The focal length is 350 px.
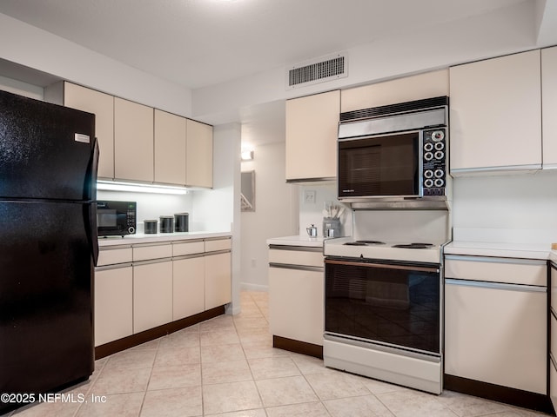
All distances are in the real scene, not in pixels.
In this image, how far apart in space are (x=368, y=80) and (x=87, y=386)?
2890 millimetres

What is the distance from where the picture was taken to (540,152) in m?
2.12

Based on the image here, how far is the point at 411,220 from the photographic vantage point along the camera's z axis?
9.00ft

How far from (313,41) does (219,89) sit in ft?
3.97

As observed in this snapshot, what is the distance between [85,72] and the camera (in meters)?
2.74

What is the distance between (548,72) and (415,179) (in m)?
0.98

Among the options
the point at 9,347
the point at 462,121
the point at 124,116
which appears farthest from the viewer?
the point at 124,116

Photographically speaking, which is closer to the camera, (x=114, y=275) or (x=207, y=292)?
(x=114, y=275)

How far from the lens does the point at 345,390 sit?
7.17 ft

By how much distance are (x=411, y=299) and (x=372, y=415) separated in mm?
711

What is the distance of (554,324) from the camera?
71.7 inches

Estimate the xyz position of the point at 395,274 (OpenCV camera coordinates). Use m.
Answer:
(0.75, 0.42, 2.24)

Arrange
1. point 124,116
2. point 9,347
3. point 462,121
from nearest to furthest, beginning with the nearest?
point 9,347 < point 462,121 < point 124,116

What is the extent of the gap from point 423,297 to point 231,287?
226 centimetres

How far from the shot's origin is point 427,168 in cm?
228

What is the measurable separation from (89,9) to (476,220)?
2984mm

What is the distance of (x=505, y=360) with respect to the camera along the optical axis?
6.59 ft

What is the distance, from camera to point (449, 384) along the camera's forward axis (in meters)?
2.18

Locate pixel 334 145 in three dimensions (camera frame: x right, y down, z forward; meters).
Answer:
(0.46, -0.51, 2.84)

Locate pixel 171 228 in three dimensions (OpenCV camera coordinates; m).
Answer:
(-1.11, 0.20, 3.63)

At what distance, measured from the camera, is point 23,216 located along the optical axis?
196 centimetres

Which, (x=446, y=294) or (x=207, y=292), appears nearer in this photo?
(x=446, y=294)

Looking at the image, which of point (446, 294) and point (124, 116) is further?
point (124, 116)
